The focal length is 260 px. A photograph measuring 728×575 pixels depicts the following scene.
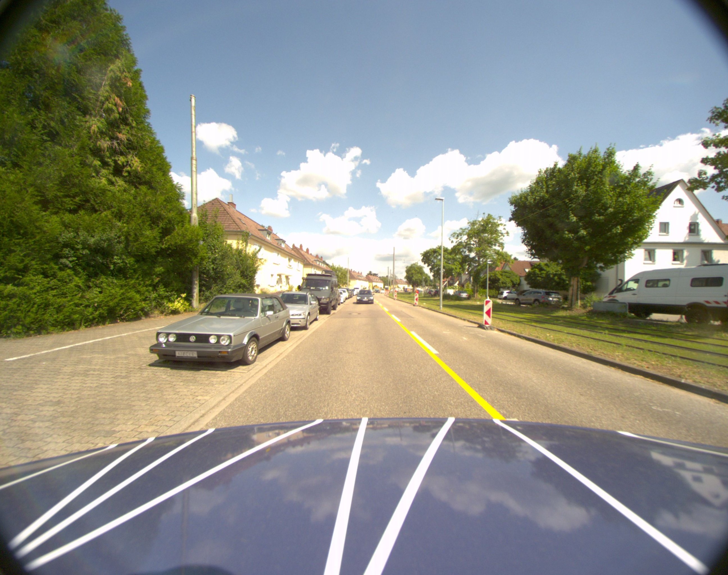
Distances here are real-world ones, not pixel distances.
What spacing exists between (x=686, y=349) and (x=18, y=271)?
18231 mm

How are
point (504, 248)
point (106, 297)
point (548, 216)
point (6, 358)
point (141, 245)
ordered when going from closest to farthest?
point (6, 358), point (106, 297), point (141, 245), point (548, 216), point (504, 248)

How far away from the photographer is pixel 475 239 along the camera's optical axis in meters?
39.2

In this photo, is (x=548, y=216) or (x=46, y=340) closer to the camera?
(x=46, y=340)

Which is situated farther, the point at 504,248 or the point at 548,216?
the point at 504,248

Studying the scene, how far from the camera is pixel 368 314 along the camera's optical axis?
16195 millimetres

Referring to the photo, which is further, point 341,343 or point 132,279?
point 132,279

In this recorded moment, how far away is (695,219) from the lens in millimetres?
25785

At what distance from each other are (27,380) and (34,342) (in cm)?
374

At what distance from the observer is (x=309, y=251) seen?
210 feet

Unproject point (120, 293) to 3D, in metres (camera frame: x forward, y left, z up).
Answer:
(8.77, 8.40, -0.11)

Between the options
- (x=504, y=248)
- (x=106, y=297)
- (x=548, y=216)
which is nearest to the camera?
(x=106, y=297)

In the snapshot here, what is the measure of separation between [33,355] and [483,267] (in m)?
41.1

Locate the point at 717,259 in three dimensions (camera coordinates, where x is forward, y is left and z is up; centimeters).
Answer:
(2585, -3558, 317)

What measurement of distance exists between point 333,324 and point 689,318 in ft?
54.1

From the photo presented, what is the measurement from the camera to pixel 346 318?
46.8 ft

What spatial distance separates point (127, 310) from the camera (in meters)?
9.08

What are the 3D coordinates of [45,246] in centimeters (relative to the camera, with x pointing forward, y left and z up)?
(696, 872, 120)

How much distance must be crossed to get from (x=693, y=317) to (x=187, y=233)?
22.5 meters

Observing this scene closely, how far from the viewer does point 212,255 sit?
14.5 m

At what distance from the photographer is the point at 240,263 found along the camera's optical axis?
1840 centimetres

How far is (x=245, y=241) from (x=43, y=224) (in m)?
17.3

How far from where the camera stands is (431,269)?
54048 millimetres
